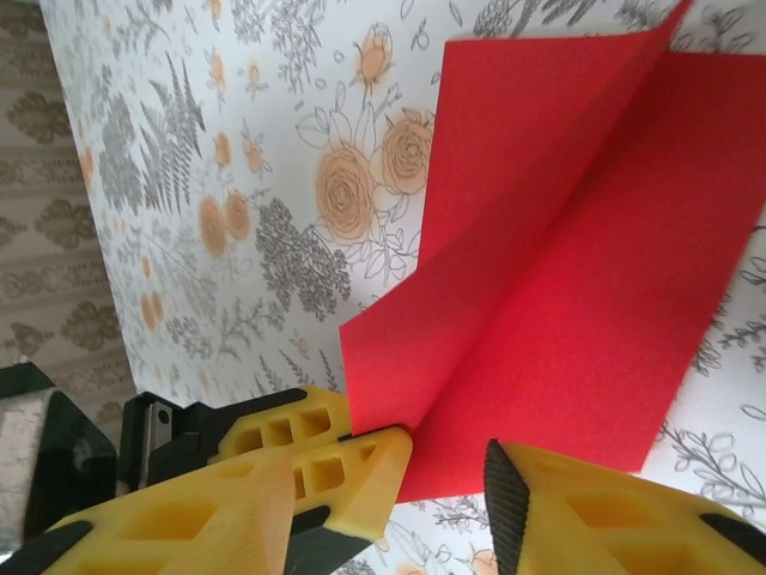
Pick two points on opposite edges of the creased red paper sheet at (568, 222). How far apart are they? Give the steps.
Real size ≈ 15.1 cm
Opposite edges: (468, 491), (639, 34)
Size in the image = √((639 - 468)² + (491 - 34)²) = 488 px
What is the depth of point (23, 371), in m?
0.119
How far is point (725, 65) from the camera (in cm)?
9.7
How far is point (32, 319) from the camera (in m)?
0.586
